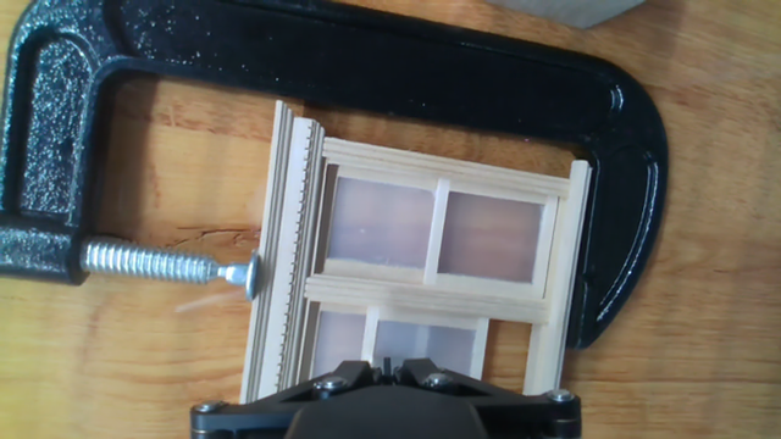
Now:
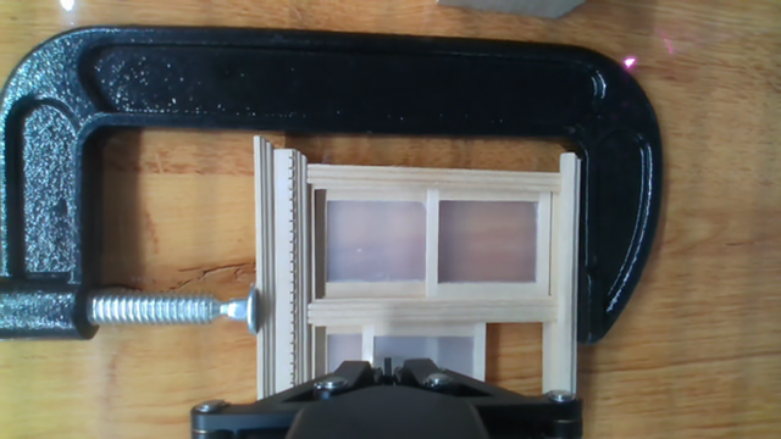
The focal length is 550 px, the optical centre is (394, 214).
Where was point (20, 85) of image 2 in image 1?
[40, 15]
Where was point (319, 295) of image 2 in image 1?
[317, 270]
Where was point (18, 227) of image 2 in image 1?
[19, 161]
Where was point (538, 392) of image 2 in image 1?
[519, 392]
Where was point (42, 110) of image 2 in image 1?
[59, 44]
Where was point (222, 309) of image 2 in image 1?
[220, 271]
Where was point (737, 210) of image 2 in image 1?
[728, 238]
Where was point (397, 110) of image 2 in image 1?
[420, 95]
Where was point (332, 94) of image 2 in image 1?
[358, 70]
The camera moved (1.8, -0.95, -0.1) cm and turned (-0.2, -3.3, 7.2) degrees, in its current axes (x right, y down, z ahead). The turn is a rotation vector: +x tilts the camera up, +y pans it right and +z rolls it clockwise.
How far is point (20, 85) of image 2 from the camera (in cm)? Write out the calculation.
In image 1: (40, 15)
Lens distortion: small
Corrected for the turn = (40, 15) rotated by (0.2, 3.3, -7.2) degrees = (62, 62)
Disparity in x = 62 - 20 = 42 px
Pixels from centre = 62 - 394 = -332 px
Depth = (focal length × move right - pixels from centre × move ahead) / disparity = (550 × 1.8 - (-332) × (-0.1)) / 42 = (990 - 33.2) / 42 = 956.8 / 42 = 22.8 cm
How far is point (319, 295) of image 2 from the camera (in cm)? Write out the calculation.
In image 1: (317, 270)
Lens distortion: small
Corrected for the turn = (317, 270) rotated by (0.2, 3.3, -7.2) degrees = (356, 275)
Disparity in x = 356 - 319 = 37 px
Pixels from centre = 356 - 394 = -38 px
Depth = (focal length × move right - pixels from centre × move ahead) / disparity = (550 × 1.8 - (-38) × (-0.1)) / 37 = (990 - 3.8) / 37 = 986.2 / 37 = 26.7 cm
